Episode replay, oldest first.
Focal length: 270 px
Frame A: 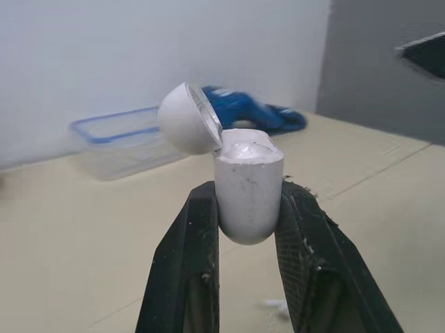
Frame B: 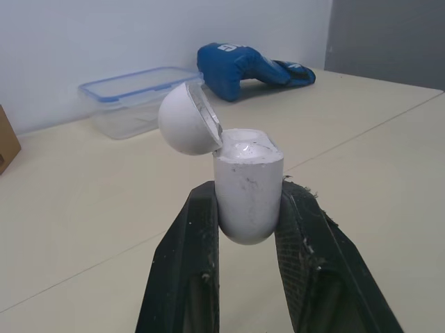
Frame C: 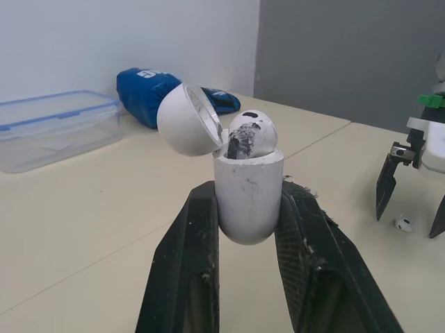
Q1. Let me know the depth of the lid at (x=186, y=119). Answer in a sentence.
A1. It's roughly 0.071 m from the lens.

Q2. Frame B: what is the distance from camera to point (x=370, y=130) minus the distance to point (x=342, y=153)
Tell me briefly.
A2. About 0.062 m further away.

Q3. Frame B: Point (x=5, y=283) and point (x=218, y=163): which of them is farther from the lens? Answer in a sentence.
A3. That's point (x=5, y=283).

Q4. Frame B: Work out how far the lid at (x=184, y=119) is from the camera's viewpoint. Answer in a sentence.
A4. The lid at (x=184, y=119) sits about 0.073 m away.

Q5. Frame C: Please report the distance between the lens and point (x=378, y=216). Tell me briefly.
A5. Depth: 0.310 m.

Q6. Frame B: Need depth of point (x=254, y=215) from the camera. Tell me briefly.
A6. Looks like 0.077 m.

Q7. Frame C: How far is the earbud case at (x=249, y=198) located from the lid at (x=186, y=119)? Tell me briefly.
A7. Straight line: 0.027 m.

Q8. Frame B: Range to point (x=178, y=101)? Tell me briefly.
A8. Around 0.073 m.

